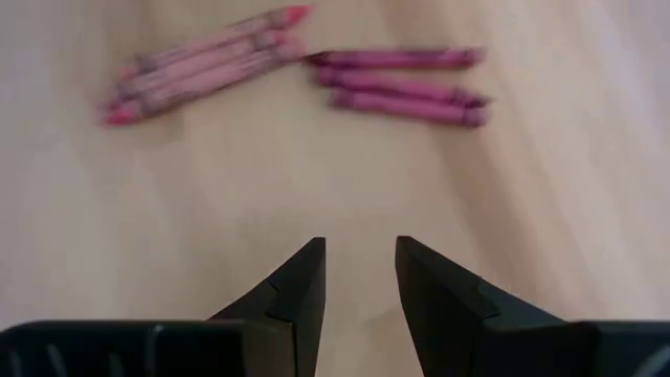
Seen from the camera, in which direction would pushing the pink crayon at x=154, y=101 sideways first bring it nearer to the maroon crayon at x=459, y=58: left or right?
right
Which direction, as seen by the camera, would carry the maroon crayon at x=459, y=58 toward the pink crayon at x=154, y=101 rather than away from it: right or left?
left
